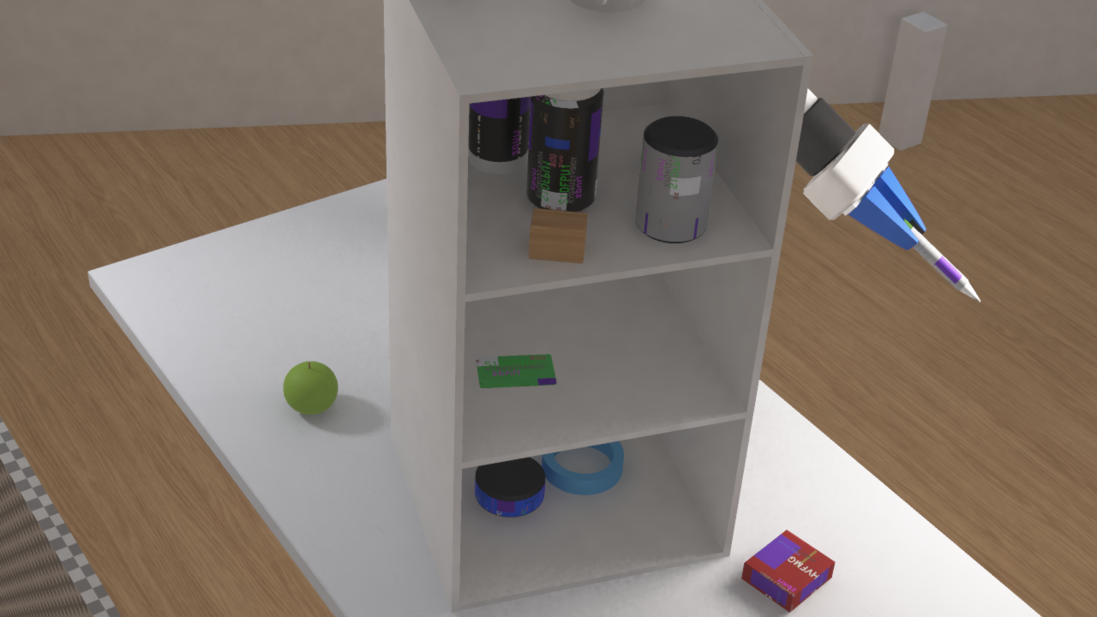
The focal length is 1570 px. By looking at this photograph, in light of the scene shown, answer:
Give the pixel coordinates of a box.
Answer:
(788,570)

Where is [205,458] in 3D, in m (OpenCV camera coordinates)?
(-0.721, 0.314, 3.301)

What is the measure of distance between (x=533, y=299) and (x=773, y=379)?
1.820 meters

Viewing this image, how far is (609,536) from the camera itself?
1866mm

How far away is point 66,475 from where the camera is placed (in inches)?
127.57

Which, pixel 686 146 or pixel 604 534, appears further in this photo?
pixel 604 534

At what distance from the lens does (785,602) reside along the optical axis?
179.1 centimetres

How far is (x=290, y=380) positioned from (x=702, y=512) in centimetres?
54.4

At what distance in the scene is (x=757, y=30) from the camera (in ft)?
4.914

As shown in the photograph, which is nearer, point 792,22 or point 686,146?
point 686,146

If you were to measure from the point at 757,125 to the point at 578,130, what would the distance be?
0.182 metres

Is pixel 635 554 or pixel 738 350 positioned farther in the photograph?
pixel 635 554

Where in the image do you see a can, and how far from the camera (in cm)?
(510, 487), 187.4 cm

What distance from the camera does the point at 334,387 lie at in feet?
6.585

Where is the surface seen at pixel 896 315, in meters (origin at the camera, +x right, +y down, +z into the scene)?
(0.845, 0.018, 3.817)

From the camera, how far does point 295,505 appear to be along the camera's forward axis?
74.60 inches

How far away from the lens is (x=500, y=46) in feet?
4.746

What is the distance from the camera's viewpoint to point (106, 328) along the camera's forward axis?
363.1 centimetres

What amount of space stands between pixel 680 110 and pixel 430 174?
374 millimetres
